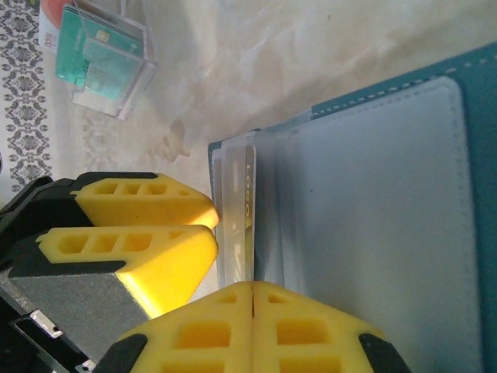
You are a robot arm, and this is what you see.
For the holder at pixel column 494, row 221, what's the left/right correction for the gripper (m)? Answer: 0.050 right
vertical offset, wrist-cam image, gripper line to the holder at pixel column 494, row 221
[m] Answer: 0.034 up
